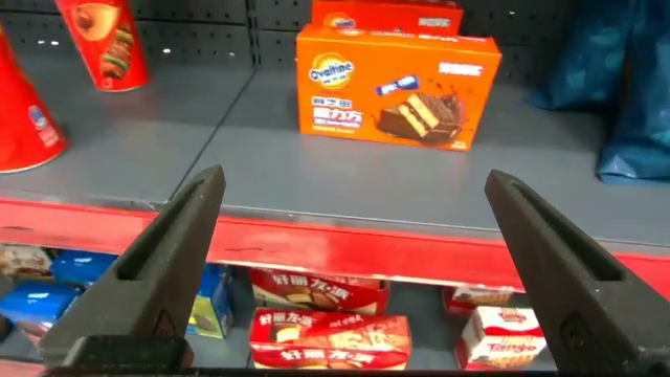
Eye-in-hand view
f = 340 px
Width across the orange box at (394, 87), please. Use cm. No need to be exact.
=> 10 cm
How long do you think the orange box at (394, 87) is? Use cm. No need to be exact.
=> 17 cm
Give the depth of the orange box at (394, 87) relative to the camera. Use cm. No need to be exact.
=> 31 cm
